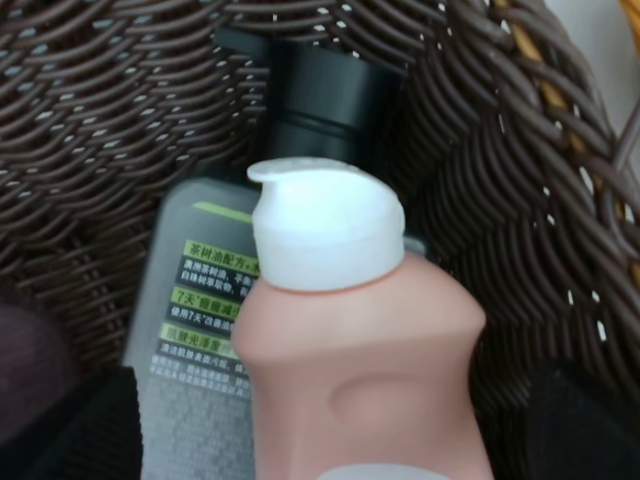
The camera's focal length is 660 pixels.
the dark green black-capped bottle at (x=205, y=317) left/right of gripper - Left.
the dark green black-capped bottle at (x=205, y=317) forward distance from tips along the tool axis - 1.9 centimeters.
